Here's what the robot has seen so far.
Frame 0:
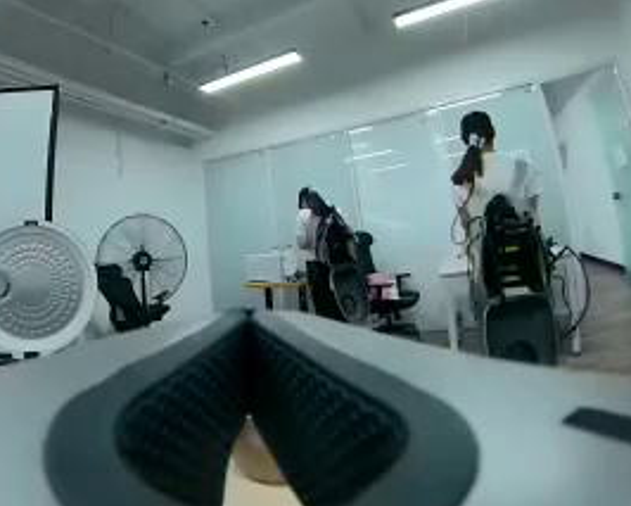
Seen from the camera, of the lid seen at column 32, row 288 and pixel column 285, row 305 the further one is pixel column 285, row 305.
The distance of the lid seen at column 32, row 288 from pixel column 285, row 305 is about four hundred seven centimetres.
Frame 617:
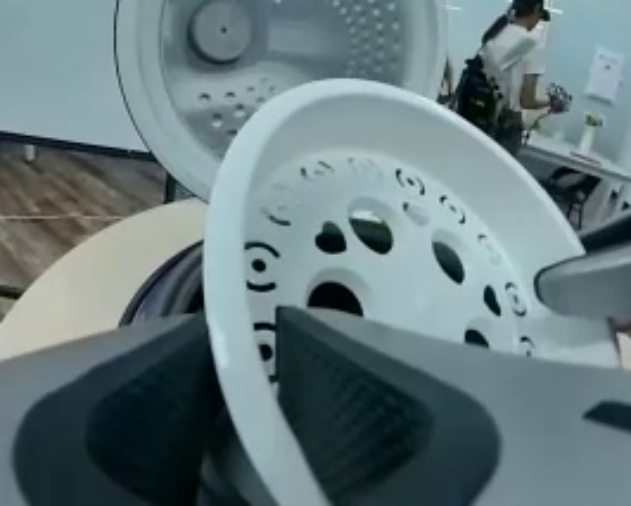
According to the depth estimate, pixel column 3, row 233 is one hundred thirty-eight centimetres from the camera.
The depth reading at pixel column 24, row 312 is thirty-six centimetres.
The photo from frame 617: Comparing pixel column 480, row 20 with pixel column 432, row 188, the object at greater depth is pixel column 480, row 20.
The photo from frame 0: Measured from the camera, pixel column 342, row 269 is three hundred one centimetres away.
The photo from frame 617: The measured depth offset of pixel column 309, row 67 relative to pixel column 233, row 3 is six centimetres.
